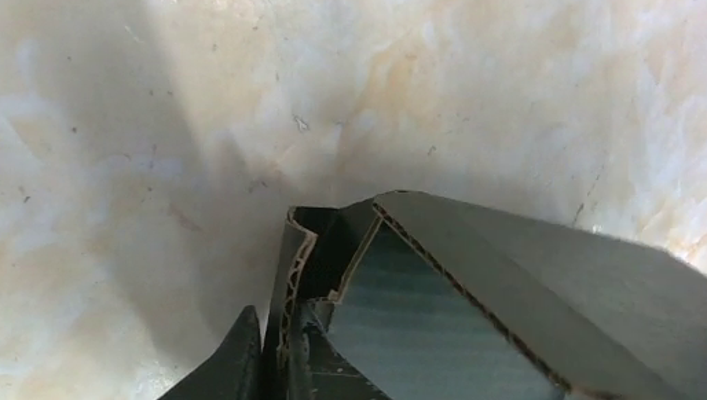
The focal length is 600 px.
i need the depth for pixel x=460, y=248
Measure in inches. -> 5.8 inches
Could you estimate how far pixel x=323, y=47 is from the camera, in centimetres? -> 15.1 centimetres
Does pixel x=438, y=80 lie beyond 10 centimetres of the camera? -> yes
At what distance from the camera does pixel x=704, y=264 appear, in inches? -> 12.4 inches
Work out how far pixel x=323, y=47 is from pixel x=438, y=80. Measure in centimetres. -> 4.0 centimetres
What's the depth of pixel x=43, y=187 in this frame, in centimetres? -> 12.3 centimetres
